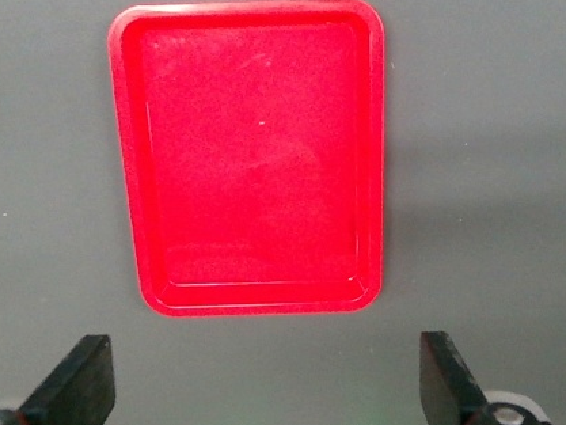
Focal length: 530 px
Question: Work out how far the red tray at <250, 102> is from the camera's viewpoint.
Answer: The depth is 21.4 in.

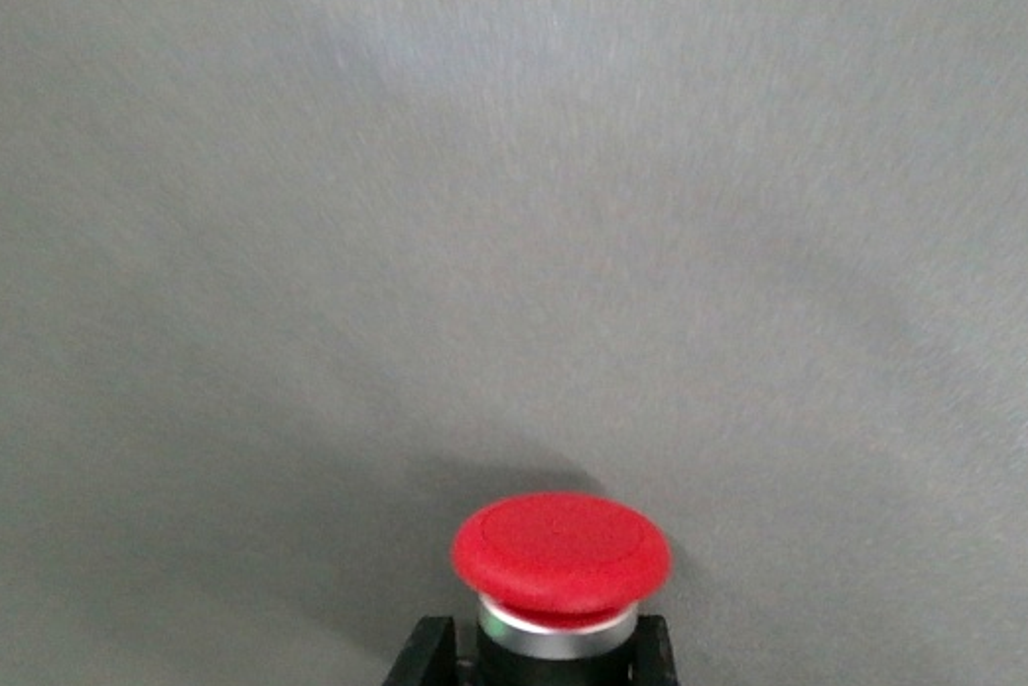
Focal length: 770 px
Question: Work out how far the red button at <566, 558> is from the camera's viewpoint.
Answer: The depth is 5.3 in.

